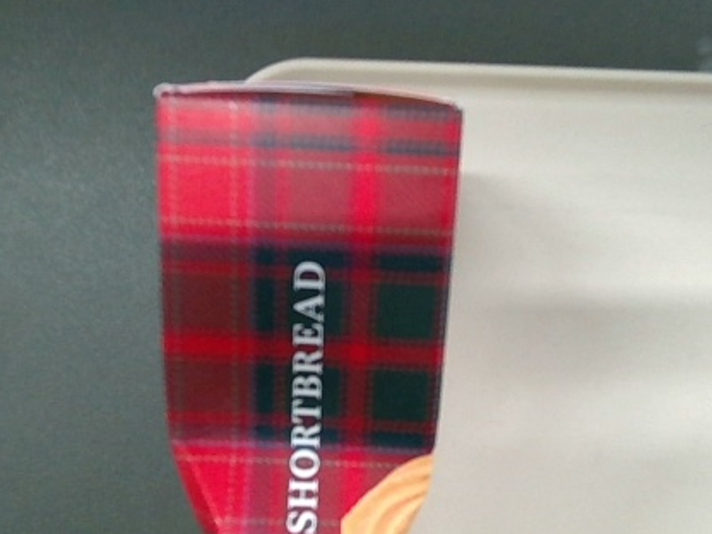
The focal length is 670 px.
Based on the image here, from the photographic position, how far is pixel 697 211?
0.26m

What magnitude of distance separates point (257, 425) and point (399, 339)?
2.1 centimetres

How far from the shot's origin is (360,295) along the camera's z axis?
8.2cm

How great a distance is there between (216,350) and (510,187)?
193 mm

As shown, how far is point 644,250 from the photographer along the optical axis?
0.26m

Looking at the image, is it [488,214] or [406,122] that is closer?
[406,122]

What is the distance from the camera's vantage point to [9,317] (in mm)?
246

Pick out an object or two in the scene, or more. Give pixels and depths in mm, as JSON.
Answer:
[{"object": "box", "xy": [312, 367], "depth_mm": 83}]

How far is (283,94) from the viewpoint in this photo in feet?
0.26

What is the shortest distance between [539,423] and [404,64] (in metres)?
0.15

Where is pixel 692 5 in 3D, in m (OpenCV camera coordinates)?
(0.128, -0.099, 0.258)

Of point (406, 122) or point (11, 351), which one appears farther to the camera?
point (11, 351)

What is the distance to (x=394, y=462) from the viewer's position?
0.279 ft

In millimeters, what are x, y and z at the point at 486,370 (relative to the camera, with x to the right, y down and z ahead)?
(51, 41, 257)

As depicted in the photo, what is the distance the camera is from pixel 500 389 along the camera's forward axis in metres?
0.26

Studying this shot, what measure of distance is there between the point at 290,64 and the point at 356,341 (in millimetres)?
181

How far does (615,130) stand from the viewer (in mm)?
257
